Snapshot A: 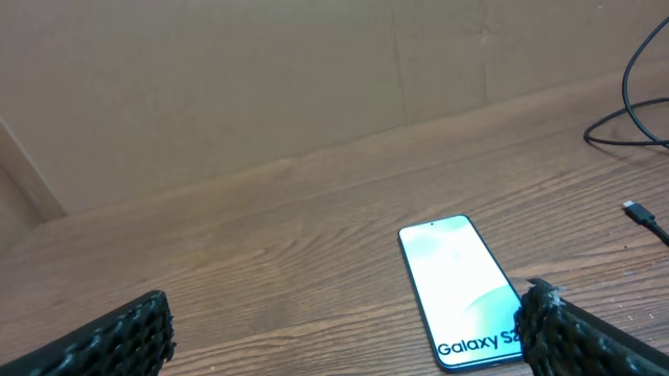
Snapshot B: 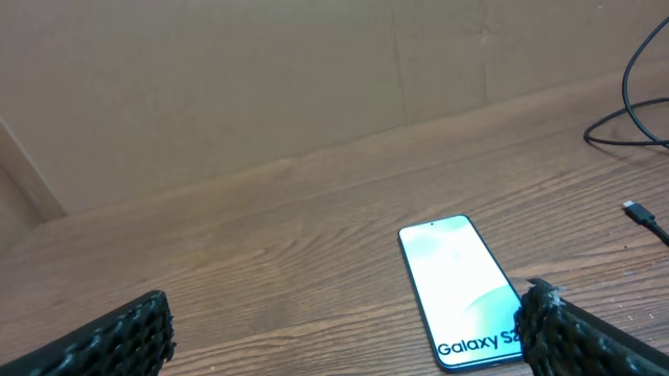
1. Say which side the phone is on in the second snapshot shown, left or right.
Right
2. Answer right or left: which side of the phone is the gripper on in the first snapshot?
Left
